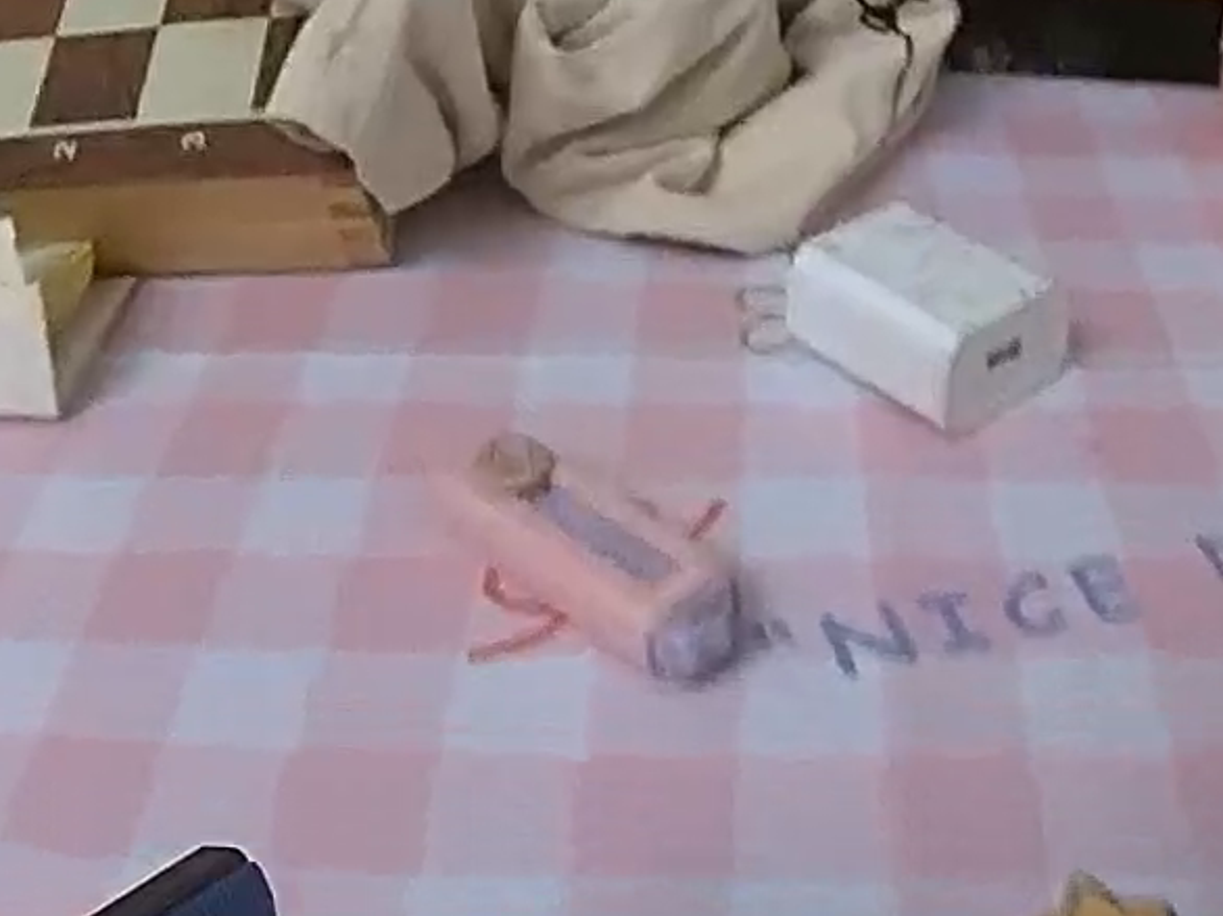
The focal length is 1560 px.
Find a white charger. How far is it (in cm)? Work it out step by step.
Pixel: (931, 314)
Endpoints: (803, 244), (1049, 385)
Span in the image = √((1049 − 803)² + (385 − 244)²) = 284 px
Actual span ≈ 6.6 cm
Depth = focal length × actual span / span in the image = 1560 × 6.6 / 284 = 36.3 cm
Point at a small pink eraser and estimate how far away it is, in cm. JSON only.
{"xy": [593, 547], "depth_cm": 30.0}
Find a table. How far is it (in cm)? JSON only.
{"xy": [395, 839], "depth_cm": 26.0}
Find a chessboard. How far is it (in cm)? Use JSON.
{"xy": [82, 21], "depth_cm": 38.3}
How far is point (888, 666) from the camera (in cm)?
29.6
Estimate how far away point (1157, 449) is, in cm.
35.1
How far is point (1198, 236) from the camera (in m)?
0.429
